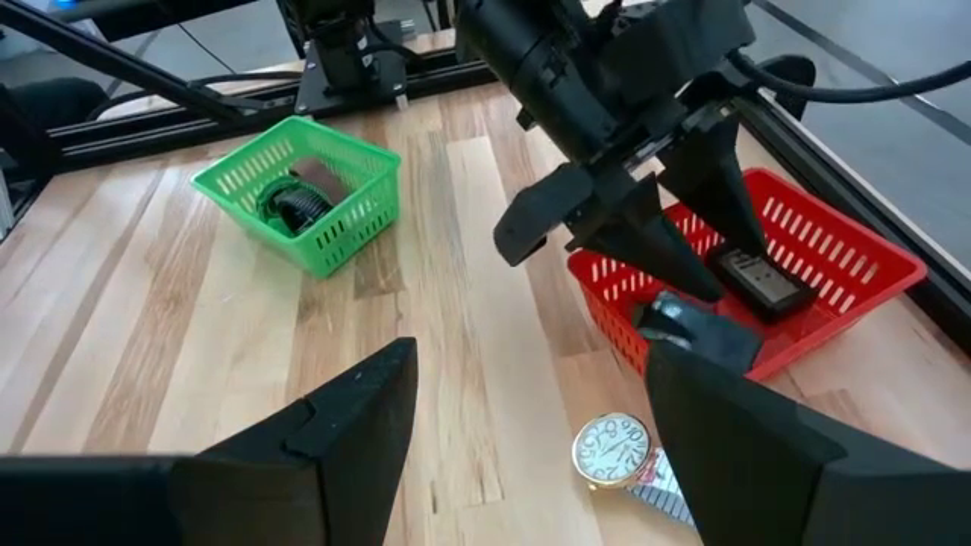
Question: how far left-right is the dark block at <691, 329> relative to the hand
(Unit: meters) A rough figure will do.
Answer: 0.11 right

Question: how far do the fingers have to go forward to get to the red basket at <827, 251>
(Unit: meters) A rough figure will do. Number only.
Answer: 0.19

Question: Looking at the image, how far left or right of the fingertips is the red basket at <827, 251>? (Unit: meters) A rough figure will do.
Answer: 0.19 right

